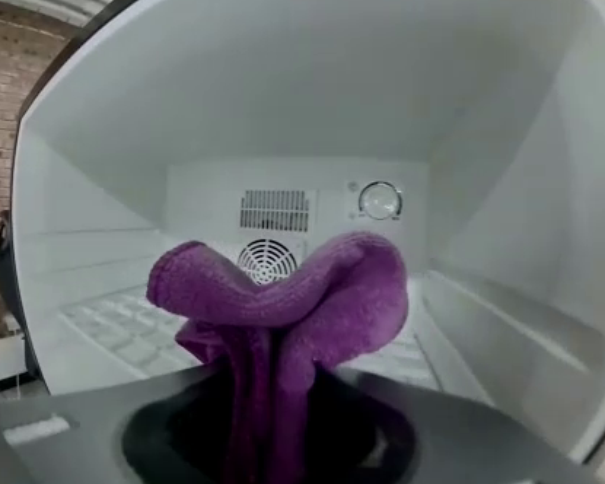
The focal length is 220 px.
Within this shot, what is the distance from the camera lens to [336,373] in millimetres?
75

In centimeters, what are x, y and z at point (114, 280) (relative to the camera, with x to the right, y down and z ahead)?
(-24.0, 4.8, 22.1)

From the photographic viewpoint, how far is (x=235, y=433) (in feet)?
0.247

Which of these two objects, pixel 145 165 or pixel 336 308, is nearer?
pixel 336 308

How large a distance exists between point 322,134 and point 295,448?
0.215 m

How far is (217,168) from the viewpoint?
0.831 ft

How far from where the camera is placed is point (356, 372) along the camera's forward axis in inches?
3.01

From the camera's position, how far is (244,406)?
7.9cm

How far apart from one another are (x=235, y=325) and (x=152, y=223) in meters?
0.274

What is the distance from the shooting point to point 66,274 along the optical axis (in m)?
0.158

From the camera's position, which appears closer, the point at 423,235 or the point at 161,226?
the point at 423,235

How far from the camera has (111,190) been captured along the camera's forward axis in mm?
206

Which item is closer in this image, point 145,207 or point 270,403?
point 270,403

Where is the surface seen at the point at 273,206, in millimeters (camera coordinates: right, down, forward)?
(-32, -41, 246)

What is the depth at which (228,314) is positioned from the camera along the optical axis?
7.7 centimetres

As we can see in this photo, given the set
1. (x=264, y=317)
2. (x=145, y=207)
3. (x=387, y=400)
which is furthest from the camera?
(x=145, y=207)

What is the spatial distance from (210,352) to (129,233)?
249mm

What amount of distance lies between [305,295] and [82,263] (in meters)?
0.266

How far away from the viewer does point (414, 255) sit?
0.712 feet

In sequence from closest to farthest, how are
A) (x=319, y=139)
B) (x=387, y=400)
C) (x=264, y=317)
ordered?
(x=387, y=400) → (x=264, y=317) → (x=319, y=139)

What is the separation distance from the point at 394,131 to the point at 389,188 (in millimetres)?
63

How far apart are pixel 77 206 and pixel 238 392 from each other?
0.840 ft

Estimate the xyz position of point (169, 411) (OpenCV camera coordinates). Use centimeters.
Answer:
(-3.9, 5.2, 4.9)
